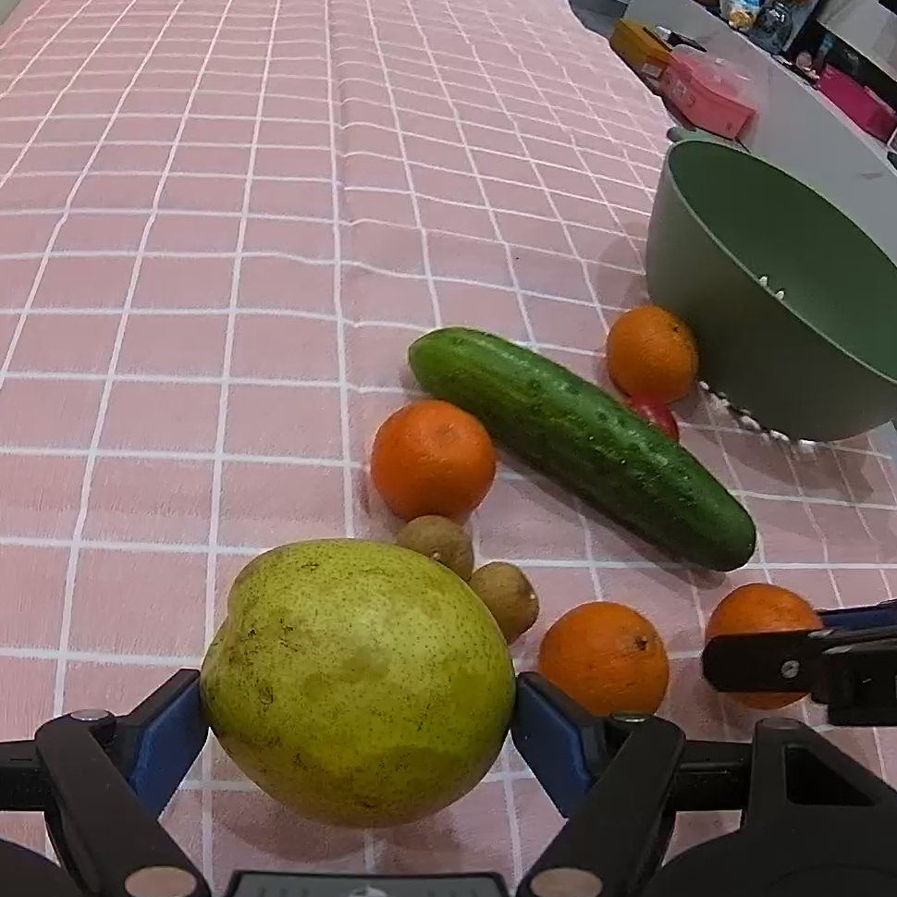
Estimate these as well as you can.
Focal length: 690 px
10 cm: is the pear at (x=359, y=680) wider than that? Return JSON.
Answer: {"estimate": false}
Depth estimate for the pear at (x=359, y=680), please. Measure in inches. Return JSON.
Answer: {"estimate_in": 4.7}
